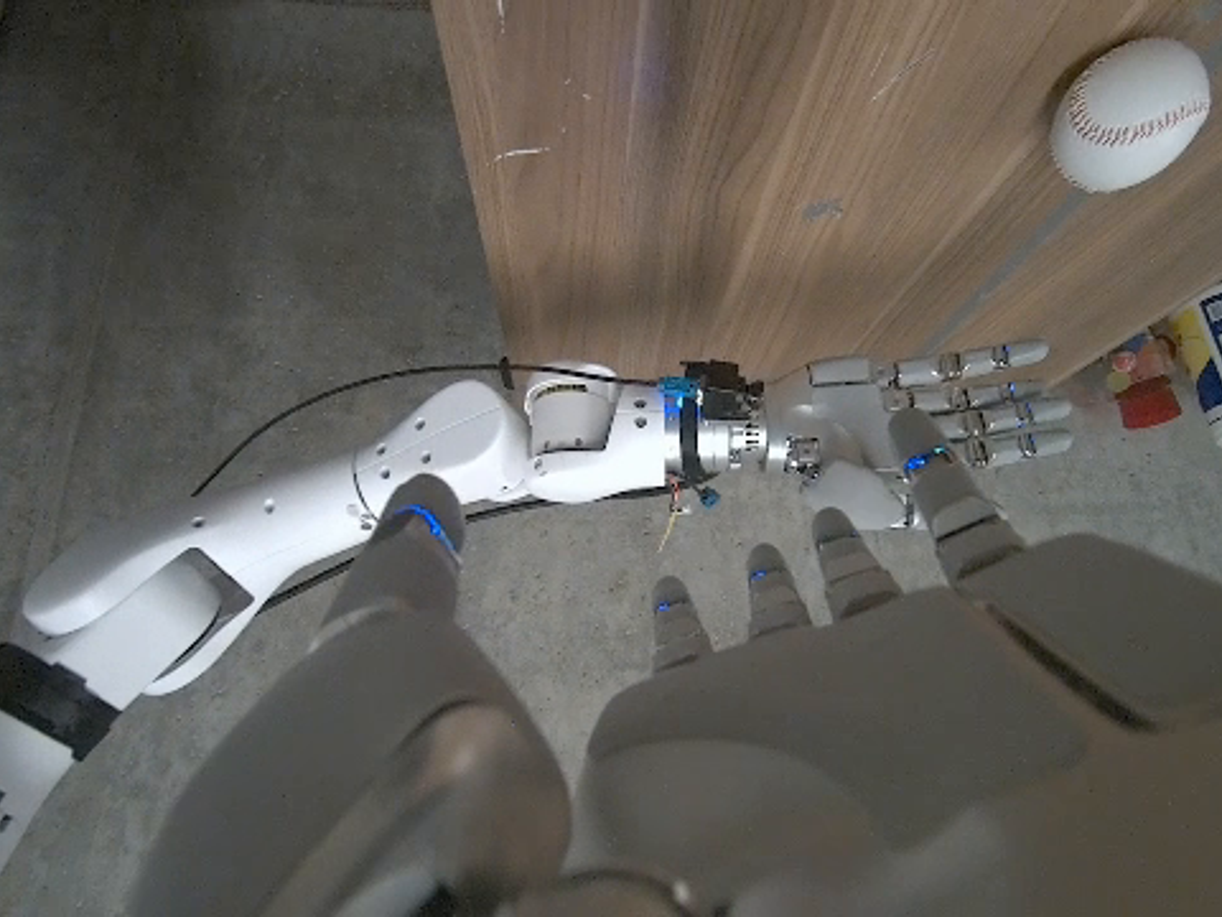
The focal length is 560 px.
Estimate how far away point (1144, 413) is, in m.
0.944
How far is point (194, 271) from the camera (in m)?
0.903
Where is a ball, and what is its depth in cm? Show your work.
Position in the image: (1134, 105)
Opposite edges: (1085, 70), (1173, 158)
Size in pixels = sqrt((1173 - 1085)**2 + (158 - 70)**2) = 124 px
Real size ~ 6.8 cm
Distance from the camera = focal length * real size / size in pixels = 560 * 6.8 / 124 = 30.7 cm
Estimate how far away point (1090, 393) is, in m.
1.026
